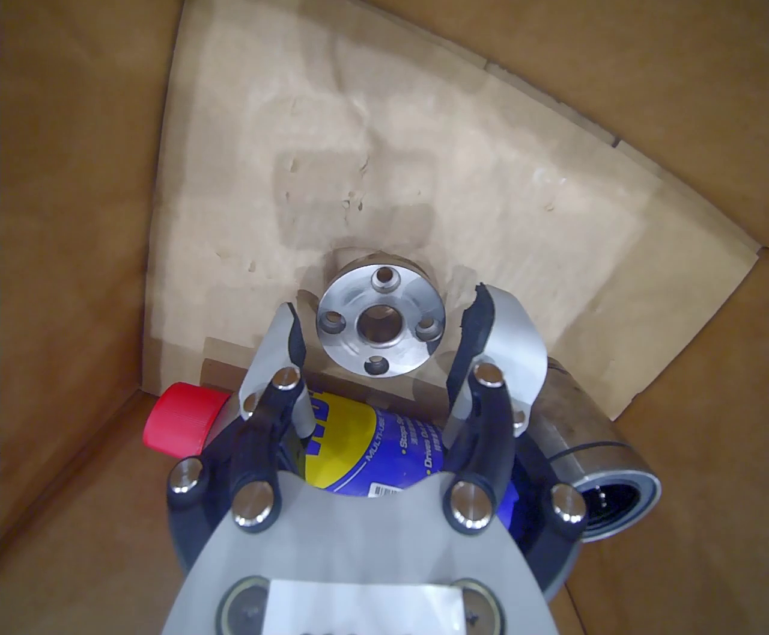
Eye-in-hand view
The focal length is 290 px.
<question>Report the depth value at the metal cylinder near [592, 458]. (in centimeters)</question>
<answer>9.7 centimeters</answer>
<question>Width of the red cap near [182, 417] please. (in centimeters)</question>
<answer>2.7 centimeters</answer>
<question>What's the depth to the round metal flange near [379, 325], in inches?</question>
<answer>5.1 inches</answer>
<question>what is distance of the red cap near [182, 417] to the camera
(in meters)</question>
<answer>0.124 meters</answer>
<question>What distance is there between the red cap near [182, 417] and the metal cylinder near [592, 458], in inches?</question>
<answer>6.5 inches</answer>
